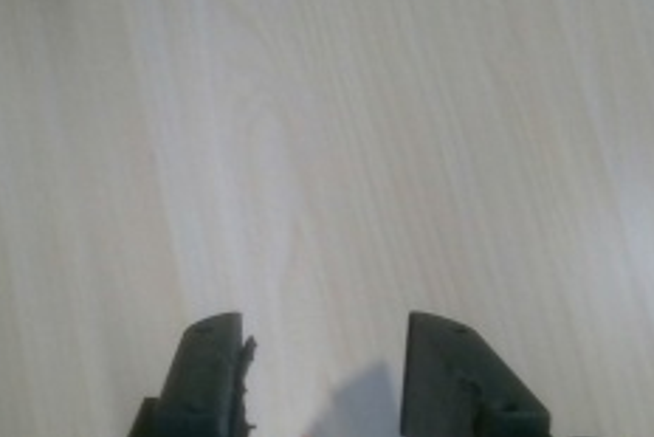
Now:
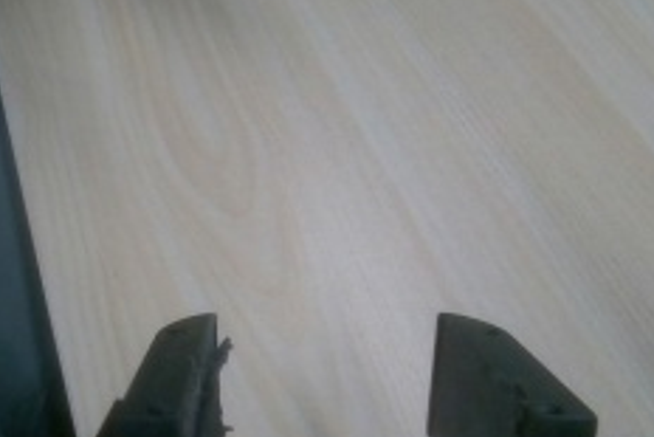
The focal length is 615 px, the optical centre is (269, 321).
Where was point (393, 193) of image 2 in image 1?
[4, 229]
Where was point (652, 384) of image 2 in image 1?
[107, 373]
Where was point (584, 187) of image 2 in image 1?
[123, 249]
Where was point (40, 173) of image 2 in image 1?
out of view
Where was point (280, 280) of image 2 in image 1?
out of view
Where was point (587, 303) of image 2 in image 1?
[93, 322]
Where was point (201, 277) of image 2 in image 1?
out of view
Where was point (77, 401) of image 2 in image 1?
out of view
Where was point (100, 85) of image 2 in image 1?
out of view
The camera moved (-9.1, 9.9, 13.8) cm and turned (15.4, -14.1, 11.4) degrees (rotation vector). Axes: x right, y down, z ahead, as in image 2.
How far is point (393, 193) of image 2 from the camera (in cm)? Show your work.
Match in image 1: (4, 229)
Lens distortion: small
Corrected for the turn = (4, 229) rotated by (-15.4, 14.1, -11.4) degrees = (172, 432)
Parallax in y = 432 - 193 = 239 px
Pixels from centre = 432 - 321 = 111 px
Depth = (focal length × move down - pixels from centre × move ahead) / parallax = (615 × 9.9 - 111 × 13.8) / 239 = (6088.5 - 1531.8) / 239 = 4556.7 / 239 = 19.1 cm
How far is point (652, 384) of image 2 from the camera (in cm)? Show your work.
Match in image 1: (107, 373)
Lens distortion: small
Corrected for the turn = (107, 373) rotated by (-15.4, 14.1, -11.4) degrees = (287, 561)
Parallax in x = 287 - 652 = -365 px
Pixels from centre = 287 - 269 = 18 px
Depth = (focal length × move right - pixels from centre × move ahead) / parallax = (615 × (-9.1) - 18 × 13.8) / (-365) = (-5596.5 - 248.4) / (-365) = -5844.9 / (-365) = 16.0 cm
